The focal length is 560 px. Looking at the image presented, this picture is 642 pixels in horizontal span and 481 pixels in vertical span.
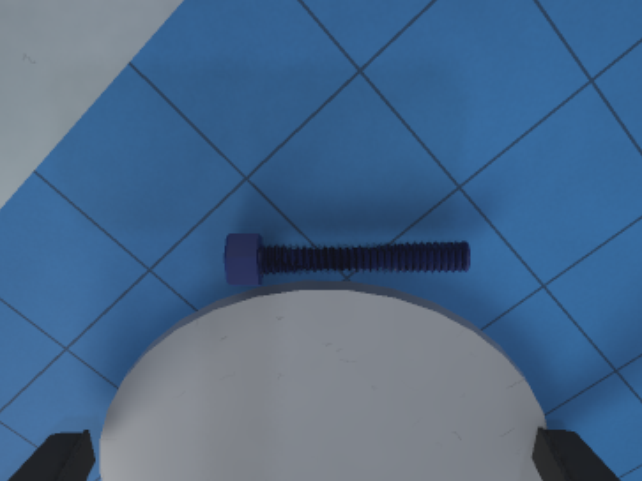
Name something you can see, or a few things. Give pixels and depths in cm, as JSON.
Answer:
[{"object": "bolt", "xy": [264, 259], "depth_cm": 10.2}, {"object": "coaster", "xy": [324, 450], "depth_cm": 12.4}]

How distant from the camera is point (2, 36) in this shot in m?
0.095

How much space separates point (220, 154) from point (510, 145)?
0.170 ft

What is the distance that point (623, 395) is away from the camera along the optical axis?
0.121m

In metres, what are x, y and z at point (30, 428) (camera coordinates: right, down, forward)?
(-0.067, 0.043, 0.128)

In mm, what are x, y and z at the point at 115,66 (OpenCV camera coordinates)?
(-35, -29, 97)

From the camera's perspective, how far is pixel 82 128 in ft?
0.331

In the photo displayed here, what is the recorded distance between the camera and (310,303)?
10.9 centimetres

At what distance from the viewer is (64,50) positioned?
0.096m

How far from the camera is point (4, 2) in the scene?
0.093 meters

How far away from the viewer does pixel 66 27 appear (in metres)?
0.095

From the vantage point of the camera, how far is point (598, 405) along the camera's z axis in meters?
0.123

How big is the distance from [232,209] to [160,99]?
0.075 feet
